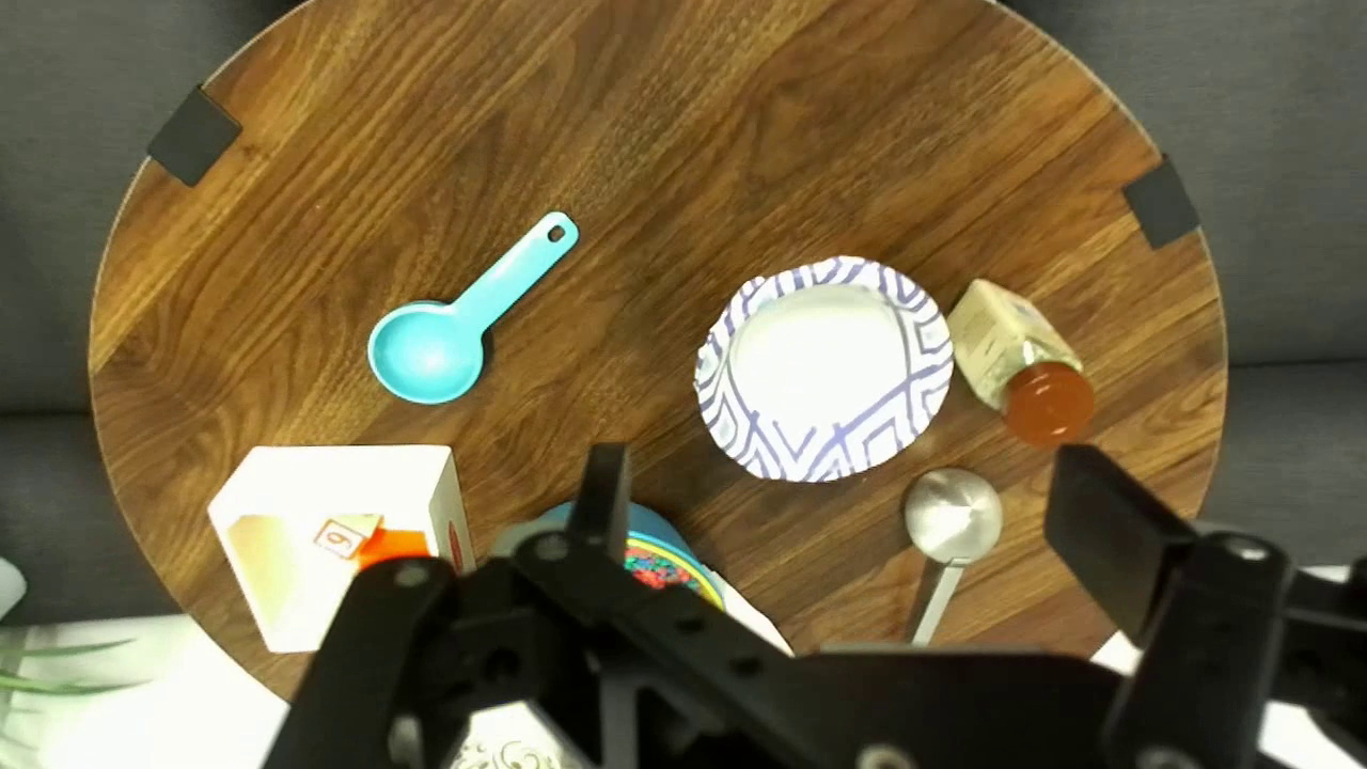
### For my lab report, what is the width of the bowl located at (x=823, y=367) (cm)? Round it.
15

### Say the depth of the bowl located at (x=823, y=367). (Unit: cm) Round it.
49

